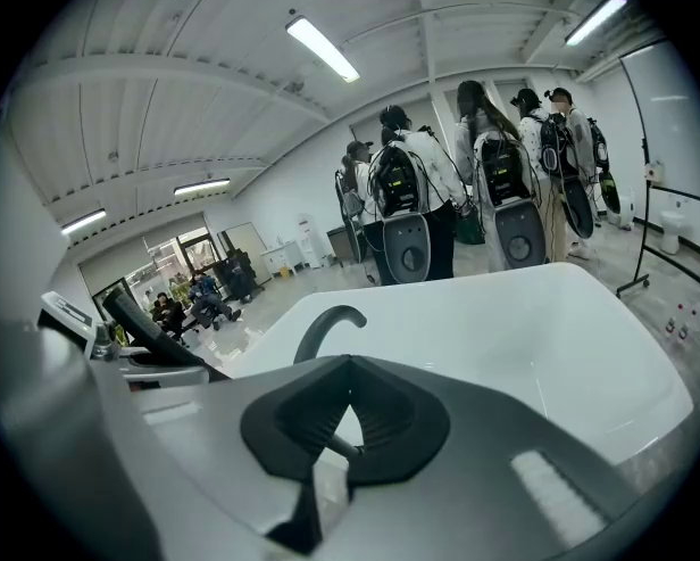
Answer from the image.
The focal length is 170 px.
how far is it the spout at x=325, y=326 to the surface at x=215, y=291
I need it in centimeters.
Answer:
Somewhere around 390.5 cm.
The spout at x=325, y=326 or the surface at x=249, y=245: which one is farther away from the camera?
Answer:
The surface at x=249, y=245 lies farther out.
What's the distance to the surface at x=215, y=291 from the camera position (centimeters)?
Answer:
The depth is 301.0 cm.
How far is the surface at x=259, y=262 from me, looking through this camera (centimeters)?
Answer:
Roughly 437.2 cm from the viewpoint.
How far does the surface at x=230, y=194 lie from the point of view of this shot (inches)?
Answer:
Looks like 156.7 in.
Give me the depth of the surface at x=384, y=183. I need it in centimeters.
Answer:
Approximately 93.3 cm.
